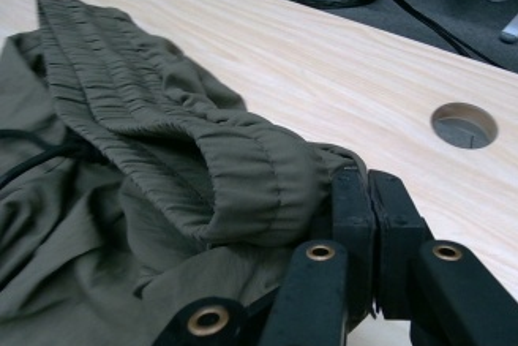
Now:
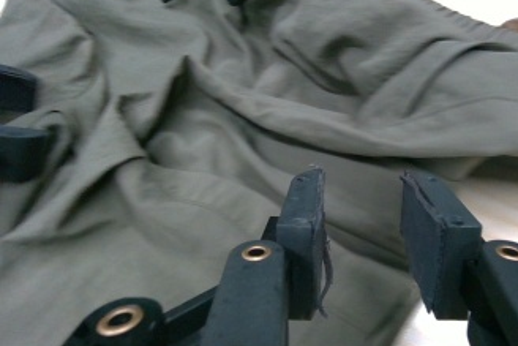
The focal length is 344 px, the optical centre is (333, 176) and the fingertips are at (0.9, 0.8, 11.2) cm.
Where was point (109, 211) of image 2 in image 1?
[66, 291]
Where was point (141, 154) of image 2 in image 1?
[99, 245]
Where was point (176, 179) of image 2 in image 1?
[128, 262]
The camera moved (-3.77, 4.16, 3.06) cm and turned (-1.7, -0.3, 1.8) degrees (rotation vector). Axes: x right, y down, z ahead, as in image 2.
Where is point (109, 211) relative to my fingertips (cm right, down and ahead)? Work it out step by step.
In image 1: (66, 291)
Lens distortion: small
With the camera's turn undone = (66, 291) rotated by (1.7, 0.3, -1.8) degrees = (75, 287)
Parallax in y = 287 - 211 = 76 px
Pixels from centre = 287 - 176 = 111 px
Depth = (focal length * move down - pixels from centre * move ahead) / parallax = (344 * 4.16 - 111 * 3.06) / 76 = (1431.04 - 339.66) / 76 = 1091.38 / 76 = 14.4 cm
Right of the camera = (x - centre x) * depth / focal length = (109 - 333) * 14.4 / 344 = -9.4 cm
Down from the camera = (y - centre y) * depth / focal length = (211 - 176) * 14.4 / 344 = 1.5 cm
Offset = (right, down, depth) - fingertips = (-9.4, 1.5, 14.4) - (0.9, 0.8, 11.2) = (-10.3, 0.7, 3.2) cm
Between the fingers? no
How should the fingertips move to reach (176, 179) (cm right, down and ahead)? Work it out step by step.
In image 1: (128, 262)
Lens distortion: small
With the camera's turn undone = (128, 262) rotated by (1.7, 0.3, -1.8) degrees = (135, 257)
Parallax in y = 257 - 179 = 78 px
Pixels from centre = 257 - 176 = 81 px
Depth = (focal length * move down - pixels from centre * move ahead) / parallax = (344 * 4.16 - 81 * 3.06) / 78 = (1431.04 - 247.86) / 78 = 1183.18 / 78 = 15.2 cm
Right of the camera = (x - centre x) * depth / focal length = (176 - 333) * 15.2 / 344 = -6.9 cm
Down from the camera = (y - centre y) * depth / focal length = (179 - 176) * 15.2 / 344 = 0.1 cm
Offset = (right, down, depth) - fingertips = (-6.9, 0.1, 15.2) - (0.9, 0.8, 11.2) = (-7.8, -0.7, 4.0) cm
Between the fingers? no
